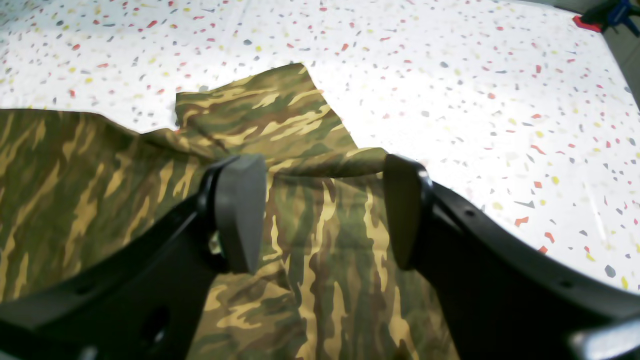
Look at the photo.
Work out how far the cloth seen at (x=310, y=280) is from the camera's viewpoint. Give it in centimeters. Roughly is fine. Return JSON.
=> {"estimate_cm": 26}
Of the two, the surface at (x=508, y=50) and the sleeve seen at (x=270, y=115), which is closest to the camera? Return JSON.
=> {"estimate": "sleeve seen at (x=270, y=115)"}
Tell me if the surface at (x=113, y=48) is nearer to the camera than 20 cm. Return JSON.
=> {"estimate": false}
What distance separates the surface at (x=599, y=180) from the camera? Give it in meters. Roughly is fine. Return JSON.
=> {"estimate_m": 0.34}
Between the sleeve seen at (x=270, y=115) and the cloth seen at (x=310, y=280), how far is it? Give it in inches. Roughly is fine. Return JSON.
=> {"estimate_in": 8}
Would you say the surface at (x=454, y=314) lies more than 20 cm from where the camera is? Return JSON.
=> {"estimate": false}
